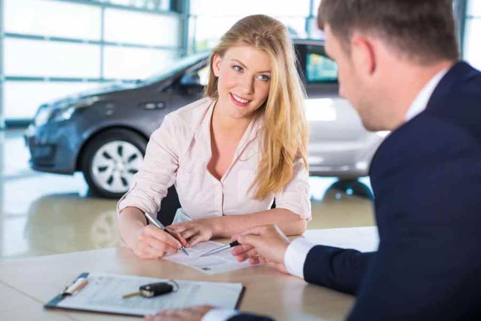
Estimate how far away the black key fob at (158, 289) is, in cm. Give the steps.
Opposite edges: (139, 292), (173, 285)
True span ~ 7.1 cm
Apparent span = sqrt((173 - 139)**2 + (292 - 285)**2) = 35 px
Focal length ~ 1150 px
Depth = focal length * true span / apparent span = 1150 * 7.1 / 35 = 233.3 cm
